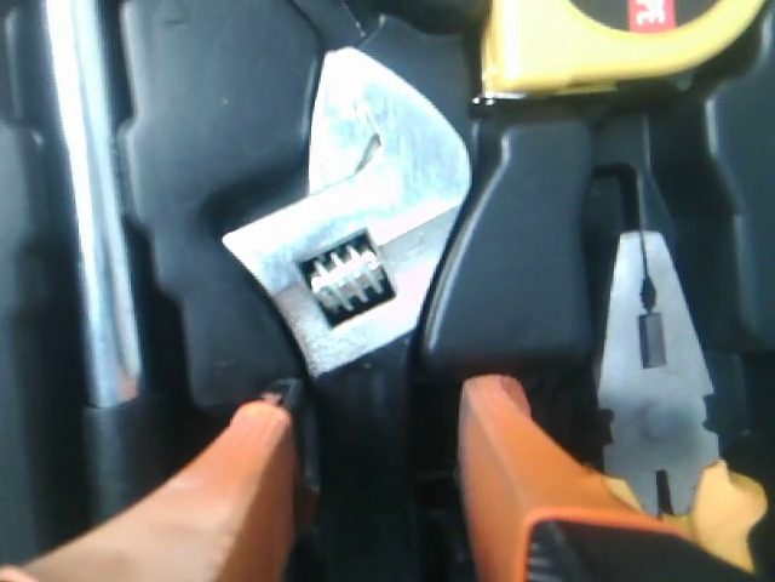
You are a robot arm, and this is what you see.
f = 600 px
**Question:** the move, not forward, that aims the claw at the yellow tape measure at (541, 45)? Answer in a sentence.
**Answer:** Translate 2.8 cm to the right and 7.2 cm up.

